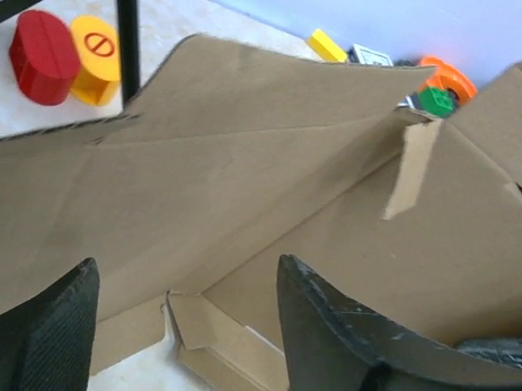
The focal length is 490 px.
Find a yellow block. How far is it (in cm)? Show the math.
Pixel: (94, 86)
Edges: (94, 105), (96, 17)
Size in the image = sqrt((96 - 94)**2 + (105 - 17)**2) = 88 px
Actual size ~ 6.9 cm
Distance = focal length * actual size / size in the image = 490 * 6.9 / 88 = 38.4 cm
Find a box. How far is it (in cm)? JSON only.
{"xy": [247, 167], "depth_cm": 17.1}
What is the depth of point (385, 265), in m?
0.249
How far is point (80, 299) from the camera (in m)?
0.118
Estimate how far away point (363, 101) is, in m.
0.166
